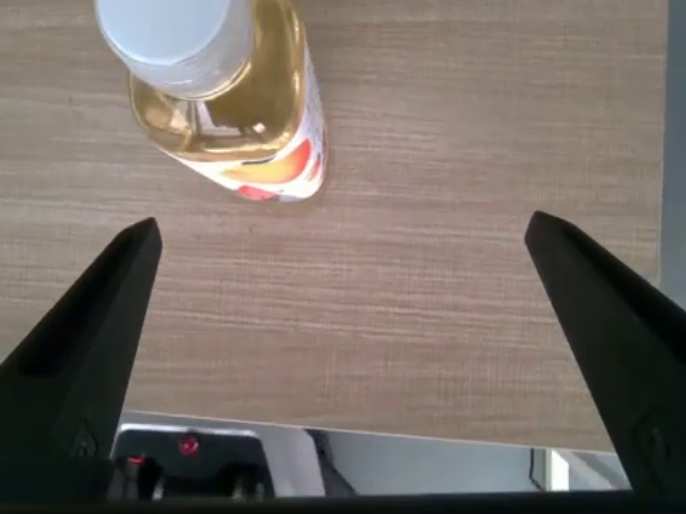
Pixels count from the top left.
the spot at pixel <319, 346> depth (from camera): 28.9 cm
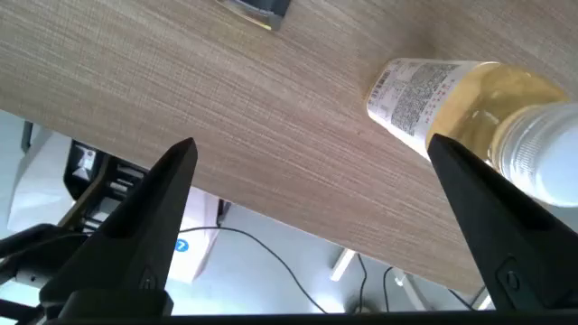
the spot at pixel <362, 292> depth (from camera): 133.3 cm
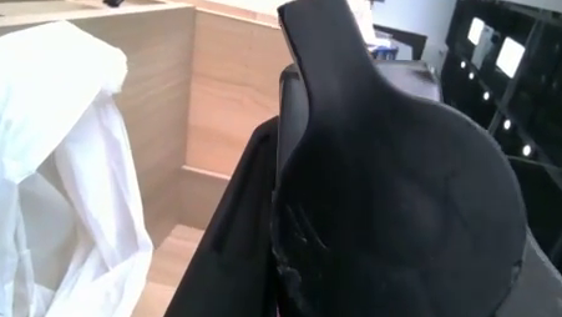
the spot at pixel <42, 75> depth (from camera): 34.0 cm
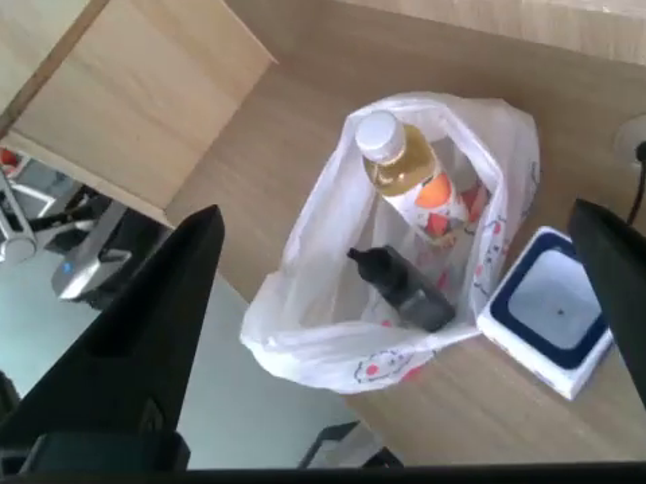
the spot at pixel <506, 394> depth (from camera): 38.1 cm
